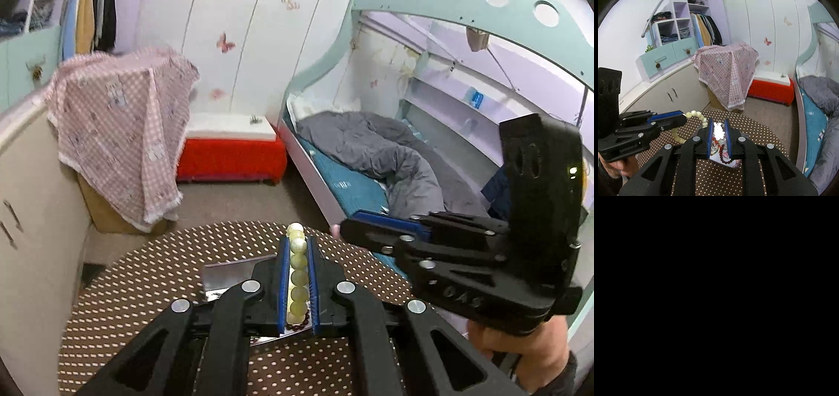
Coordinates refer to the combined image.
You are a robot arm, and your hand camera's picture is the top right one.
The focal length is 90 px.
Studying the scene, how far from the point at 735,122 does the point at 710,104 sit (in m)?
1.130

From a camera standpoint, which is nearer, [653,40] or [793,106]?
[653,40]

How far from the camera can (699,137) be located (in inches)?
3.10

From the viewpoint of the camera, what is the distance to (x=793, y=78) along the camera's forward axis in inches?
43.61

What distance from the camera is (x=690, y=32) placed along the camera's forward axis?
950 millimetres

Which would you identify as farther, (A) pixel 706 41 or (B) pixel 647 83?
(A) pixel 706 41

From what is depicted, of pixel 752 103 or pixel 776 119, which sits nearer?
pixel 776 119

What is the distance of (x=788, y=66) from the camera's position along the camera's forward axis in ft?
3.538

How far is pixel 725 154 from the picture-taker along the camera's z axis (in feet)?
0.759

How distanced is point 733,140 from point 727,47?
46.05 inches

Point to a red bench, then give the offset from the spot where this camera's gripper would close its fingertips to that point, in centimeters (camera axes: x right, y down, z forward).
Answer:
(771, 89), offset (73.6, -16.4, 100.5)

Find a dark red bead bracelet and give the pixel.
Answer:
(723, 158)

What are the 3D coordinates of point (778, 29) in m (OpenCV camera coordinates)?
(0.852, -0.974, 0.827)

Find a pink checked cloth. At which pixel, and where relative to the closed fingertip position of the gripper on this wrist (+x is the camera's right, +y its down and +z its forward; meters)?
[727,72], offset (0.096, -0.293, 0.768)

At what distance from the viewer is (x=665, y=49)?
0.727 meters

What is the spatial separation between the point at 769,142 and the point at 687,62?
1041 millimetres

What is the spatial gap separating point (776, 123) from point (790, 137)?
276mm

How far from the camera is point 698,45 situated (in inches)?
41.27

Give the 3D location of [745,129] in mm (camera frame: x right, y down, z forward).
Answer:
(94, 105, 290)

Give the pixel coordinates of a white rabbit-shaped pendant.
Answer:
(718, 131)

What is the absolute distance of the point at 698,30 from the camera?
0.929 m
